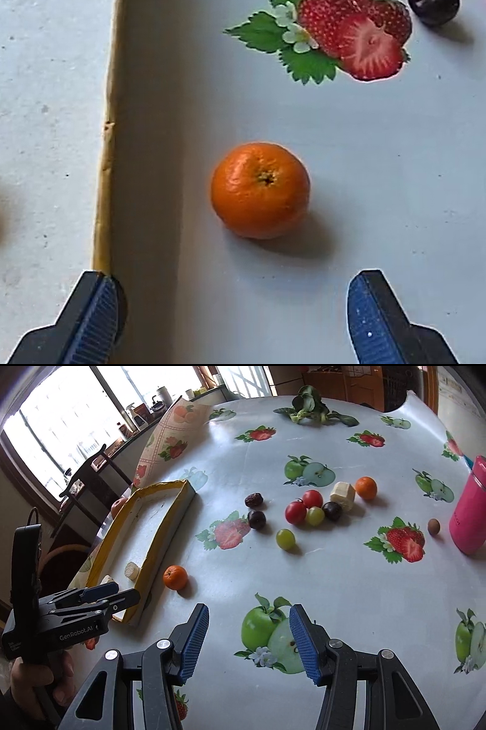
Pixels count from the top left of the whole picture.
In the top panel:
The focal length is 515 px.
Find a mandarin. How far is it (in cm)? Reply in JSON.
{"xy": [259, 188], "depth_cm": 17.6}
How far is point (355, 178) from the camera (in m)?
0.210
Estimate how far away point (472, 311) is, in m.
0.185
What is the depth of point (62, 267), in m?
0.182
